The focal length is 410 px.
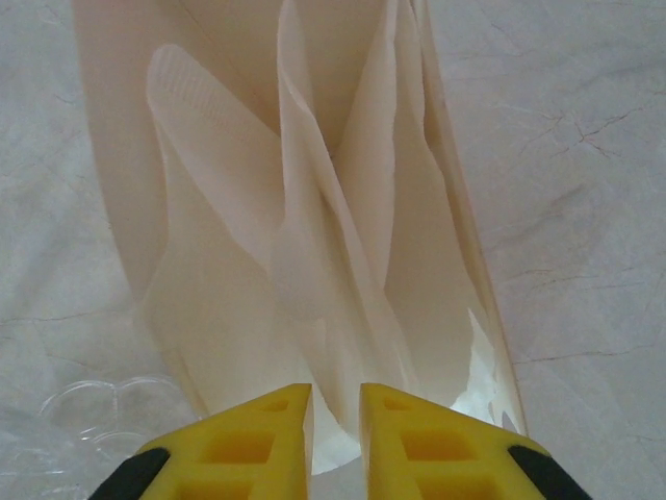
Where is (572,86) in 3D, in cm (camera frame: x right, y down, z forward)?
(11.0, -7.4, 18.3)

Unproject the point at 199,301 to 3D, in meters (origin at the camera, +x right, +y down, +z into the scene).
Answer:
(-0.058, 0.022, 0.182)

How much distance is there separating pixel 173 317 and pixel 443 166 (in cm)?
13.8

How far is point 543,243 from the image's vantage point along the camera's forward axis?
0.174 metres

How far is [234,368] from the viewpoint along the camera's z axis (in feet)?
0.578

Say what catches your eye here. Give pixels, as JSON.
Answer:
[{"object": "coffee filter", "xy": [312, 292]}]

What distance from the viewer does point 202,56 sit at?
0.662 ft

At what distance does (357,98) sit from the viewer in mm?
191

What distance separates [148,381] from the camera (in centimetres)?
17.7

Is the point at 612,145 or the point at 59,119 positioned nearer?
the point at 612,145

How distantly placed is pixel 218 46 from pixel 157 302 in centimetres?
12.9

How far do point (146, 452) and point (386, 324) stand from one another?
0.119 meters

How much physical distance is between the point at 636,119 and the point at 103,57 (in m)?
0.252

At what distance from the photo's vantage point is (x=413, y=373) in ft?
0.552

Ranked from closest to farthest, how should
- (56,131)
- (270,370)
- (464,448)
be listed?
(464,448) → (270,370) → (56,131)

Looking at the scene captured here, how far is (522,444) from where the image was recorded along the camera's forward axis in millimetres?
64

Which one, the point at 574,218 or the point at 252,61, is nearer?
the point at 574,218

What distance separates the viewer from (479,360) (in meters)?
0.168
